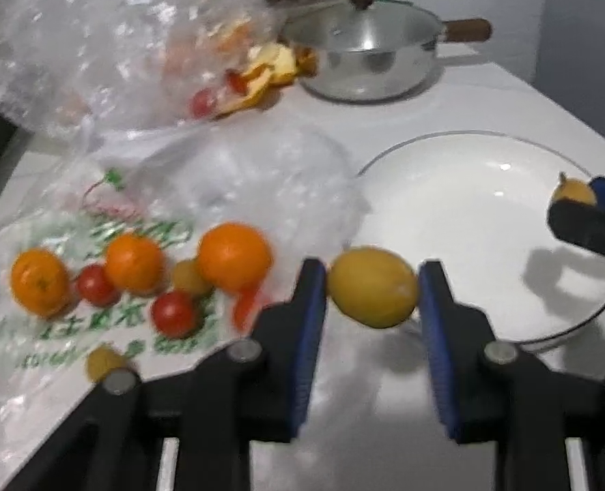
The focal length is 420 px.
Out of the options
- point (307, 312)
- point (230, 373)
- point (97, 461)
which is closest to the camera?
point (97, 461)

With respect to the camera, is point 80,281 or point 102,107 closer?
point 80,281

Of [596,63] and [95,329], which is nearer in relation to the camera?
[95,329]

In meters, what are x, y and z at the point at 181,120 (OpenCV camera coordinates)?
(-0.117, -0.112, 0.369)

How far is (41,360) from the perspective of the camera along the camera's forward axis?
230 millimetres

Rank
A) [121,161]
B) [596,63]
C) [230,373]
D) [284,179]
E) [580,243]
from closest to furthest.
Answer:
[230,373] < [580,243] < [284,179] < [121,161] < [596,63]

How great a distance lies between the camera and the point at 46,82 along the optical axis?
338 mm

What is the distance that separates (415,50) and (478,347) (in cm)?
34.2

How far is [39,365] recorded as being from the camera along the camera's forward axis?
8.94 inches

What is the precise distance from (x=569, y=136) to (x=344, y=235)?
25.2 cm

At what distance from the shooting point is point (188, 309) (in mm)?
230

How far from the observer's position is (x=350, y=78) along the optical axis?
36.8 cm

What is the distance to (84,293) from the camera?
246mm

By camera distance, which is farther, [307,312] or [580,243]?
[580,243]

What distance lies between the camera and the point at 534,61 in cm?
76.4

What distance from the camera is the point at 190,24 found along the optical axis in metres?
0.347

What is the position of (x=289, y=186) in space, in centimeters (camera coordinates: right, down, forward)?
(-0.8, -3.6, 25.7)

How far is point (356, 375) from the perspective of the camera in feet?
0.680

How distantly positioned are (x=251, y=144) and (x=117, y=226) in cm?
13.7

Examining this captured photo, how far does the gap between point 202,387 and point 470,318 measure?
0.061m

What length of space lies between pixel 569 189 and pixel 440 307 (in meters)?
0.102

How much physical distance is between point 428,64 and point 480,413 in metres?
0.385

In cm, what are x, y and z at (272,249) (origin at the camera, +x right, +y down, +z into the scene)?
(-1.7, 0.3, 24.0)
